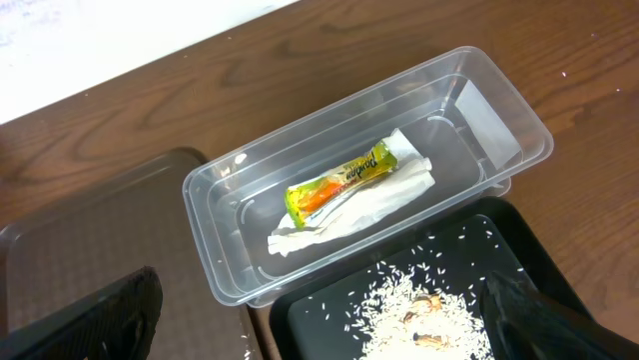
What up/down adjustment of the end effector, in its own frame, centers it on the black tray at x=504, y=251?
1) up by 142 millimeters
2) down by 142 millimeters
2) down by 142 millimeters
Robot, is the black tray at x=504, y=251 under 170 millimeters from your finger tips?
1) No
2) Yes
1) No
